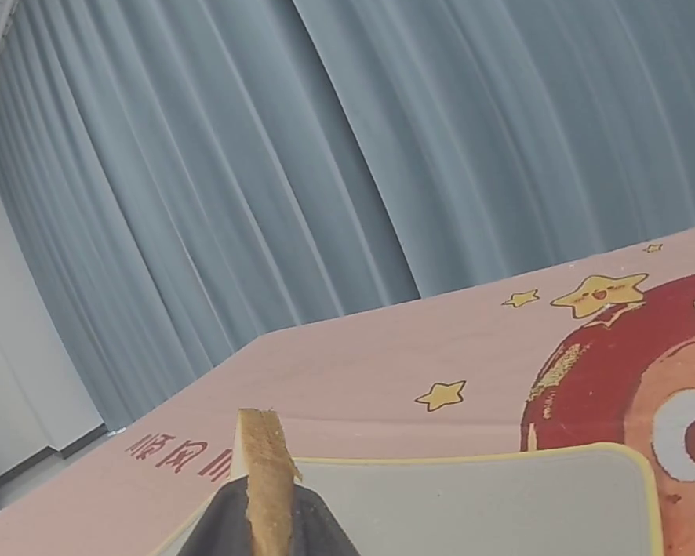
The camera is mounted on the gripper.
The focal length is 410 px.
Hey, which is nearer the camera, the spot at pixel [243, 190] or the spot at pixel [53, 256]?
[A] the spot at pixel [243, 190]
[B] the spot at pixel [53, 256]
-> A
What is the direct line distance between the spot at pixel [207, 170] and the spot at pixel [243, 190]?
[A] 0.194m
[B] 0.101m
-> A
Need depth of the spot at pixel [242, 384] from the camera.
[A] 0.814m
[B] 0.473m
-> B
